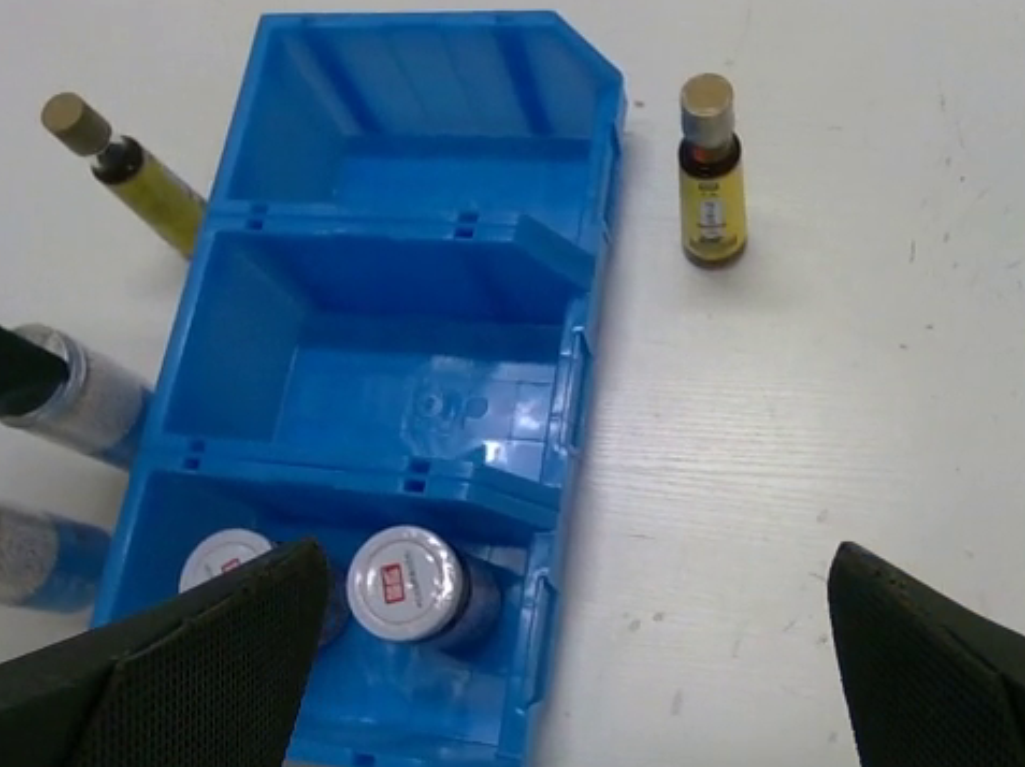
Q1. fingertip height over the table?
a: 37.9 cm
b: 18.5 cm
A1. a: 37.9 cm

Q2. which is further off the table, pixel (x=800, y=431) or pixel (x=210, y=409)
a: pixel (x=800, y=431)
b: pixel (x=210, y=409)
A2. b: pixel (x=210, y=409)

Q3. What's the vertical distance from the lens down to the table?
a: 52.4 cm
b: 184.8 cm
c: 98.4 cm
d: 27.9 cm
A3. a: 52.4 cm

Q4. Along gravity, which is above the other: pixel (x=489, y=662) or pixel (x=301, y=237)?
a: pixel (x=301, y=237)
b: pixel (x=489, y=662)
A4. a: pixel (x=301, y=237)

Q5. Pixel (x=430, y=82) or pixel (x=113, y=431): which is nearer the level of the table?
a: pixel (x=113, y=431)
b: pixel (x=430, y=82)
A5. b: pixel (x=430, y=82)

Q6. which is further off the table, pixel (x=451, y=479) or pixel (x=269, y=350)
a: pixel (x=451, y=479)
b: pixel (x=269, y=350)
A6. a: pixel (x=451, y=479)

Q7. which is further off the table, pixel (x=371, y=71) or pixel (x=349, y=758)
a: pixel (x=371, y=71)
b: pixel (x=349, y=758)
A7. b: pixel (x=349, y=758)

